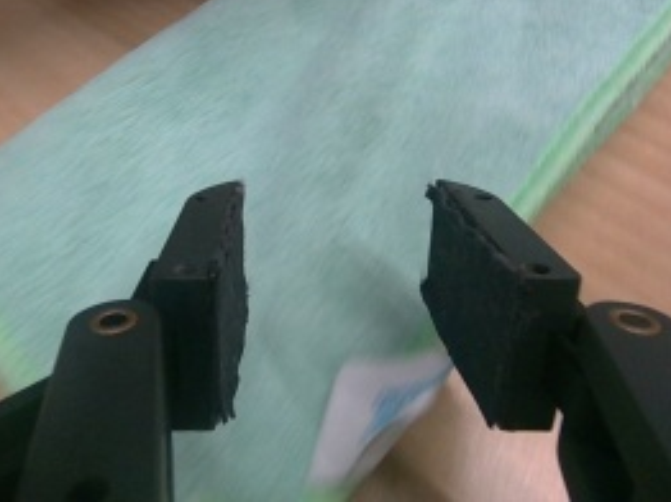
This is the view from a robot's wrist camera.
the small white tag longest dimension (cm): 3.1
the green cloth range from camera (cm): 17.6
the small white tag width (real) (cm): 1.6
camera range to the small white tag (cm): 11.7
